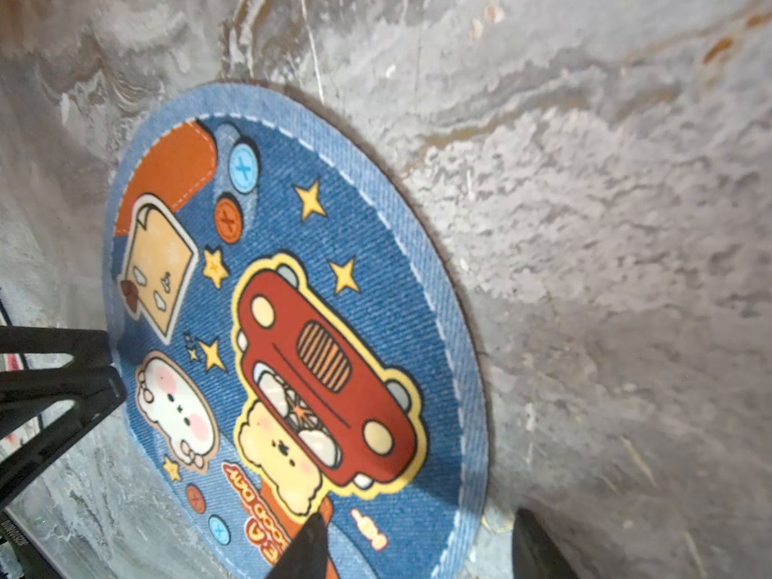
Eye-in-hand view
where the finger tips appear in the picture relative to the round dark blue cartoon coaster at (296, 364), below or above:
below
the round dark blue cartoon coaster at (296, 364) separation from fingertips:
6.2 centimeters
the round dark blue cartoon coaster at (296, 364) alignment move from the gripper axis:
left: 4.2 centimeters / up: 2.2 centimeters
